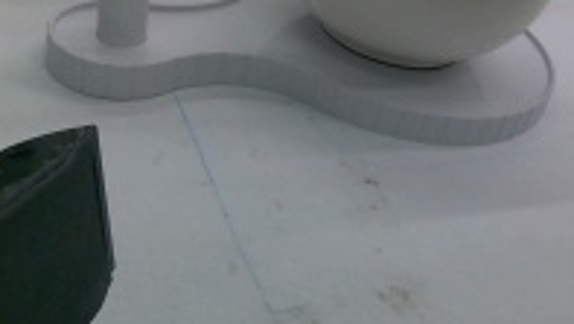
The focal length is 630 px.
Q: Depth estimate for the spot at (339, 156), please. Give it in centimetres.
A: 26.0 cm.
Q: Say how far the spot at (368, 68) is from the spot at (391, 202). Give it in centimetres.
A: 7.8 cm.
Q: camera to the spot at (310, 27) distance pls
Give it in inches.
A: 12.4 in.
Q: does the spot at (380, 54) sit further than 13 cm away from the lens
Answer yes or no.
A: Yes.
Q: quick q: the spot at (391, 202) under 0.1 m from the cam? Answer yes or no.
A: No.
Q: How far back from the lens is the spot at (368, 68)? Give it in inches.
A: 11.6 in.
